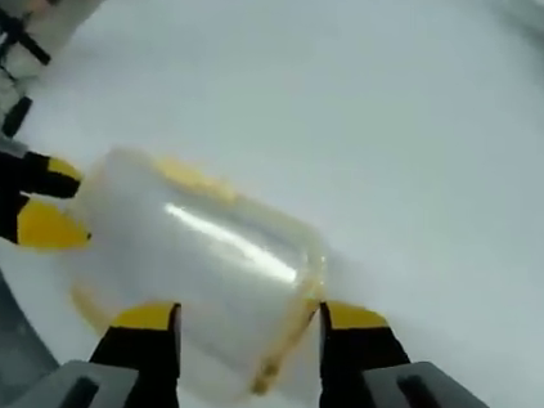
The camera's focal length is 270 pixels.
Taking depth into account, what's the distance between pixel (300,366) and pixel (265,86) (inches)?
around 9.9 in
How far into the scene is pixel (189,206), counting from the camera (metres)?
around 0.230 m
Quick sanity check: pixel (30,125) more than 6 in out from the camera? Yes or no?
yes
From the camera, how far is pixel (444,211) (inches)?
around 7.3 in
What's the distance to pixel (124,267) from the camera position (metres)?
around 0.224 m
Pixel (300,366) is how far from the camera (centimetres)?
around 17.4 cm
